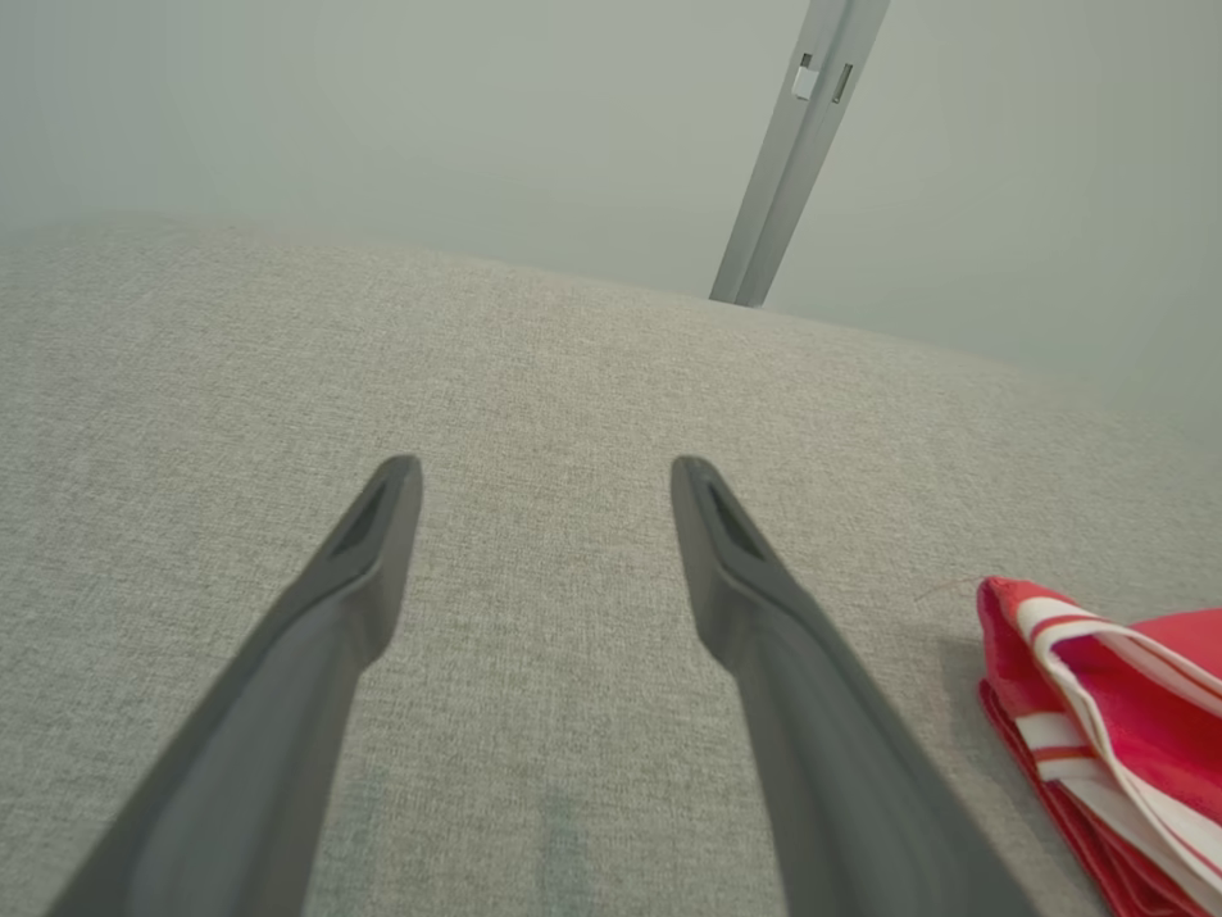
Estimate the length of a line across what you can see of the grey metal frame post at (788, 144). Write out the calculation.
Real size ≈ 6.8 cm
Edge pixels: (765, 136), (824, 158)
Size in pixels = √((824 - 765)² + (158 - 136)²) = 63 px
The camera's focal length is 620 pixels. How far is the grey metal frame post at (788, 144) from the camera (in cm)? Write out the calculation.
Depth = focal length × real size / size in pixels = 620 × 6.8 / 63 = 66.9 cm
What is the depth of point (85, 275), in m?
0.323
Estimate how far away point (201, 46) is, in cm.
61.9
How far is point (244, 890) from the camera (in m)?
0.054
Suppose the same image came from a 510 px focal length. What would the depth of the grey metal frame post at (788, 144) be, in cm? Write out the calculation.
Depth = focal length × real size / size in pixels = 510 × 6.8 / 63 = 55.0 cm
